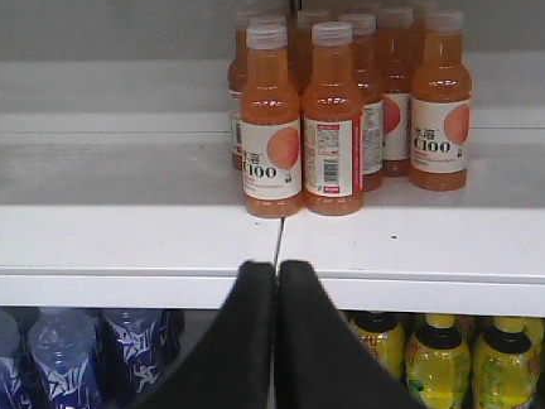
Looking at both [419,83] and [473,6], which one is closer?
[419,83]

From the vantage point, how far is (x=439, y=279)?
0.55 metres

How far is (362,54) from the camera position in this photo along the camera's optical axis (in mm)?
646

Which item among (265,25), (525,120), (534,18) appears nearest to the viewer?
(265,25)

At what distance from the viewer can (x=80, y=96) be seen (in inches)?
34.56

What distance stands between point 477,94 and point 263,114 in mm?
353

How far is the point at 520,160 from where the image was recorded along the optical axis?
0.78 m

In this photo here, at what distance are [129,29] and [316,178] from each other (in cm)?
36.7

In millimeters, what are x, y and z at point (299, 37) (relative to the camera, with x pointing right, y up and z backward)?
(28, 177, -647)

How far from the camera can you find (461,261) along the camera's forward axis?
571 mm

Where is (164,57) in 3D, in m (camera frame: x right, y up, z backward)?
(-0.149, 0.202, -0.844)

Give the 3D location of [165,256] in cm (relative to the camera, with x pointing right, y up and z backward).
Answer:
(-10.2, -5.0, -60.2)

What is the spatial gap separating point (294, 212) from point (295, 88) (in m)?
0.13

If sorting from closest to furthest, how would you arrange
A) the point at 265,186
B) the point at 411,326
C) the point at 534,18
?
the point at 265,186 < the point at 411,326 < the point at 534,18

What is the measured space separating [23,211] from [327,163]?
345 mm

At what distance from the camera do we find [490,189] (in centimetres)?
70.4

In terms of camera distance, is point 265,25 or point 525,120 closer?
point 265,25

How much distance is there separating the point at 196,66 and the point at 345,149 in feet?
1.02

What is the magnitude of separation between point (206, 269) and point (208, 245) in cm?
4.4

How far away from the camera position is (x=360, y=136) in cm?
63.6

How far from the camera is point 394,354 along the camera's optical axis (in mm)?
701

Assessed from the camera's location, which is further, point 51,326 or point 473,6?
point 473,6

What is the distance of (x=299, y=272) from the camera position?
0.368 feet
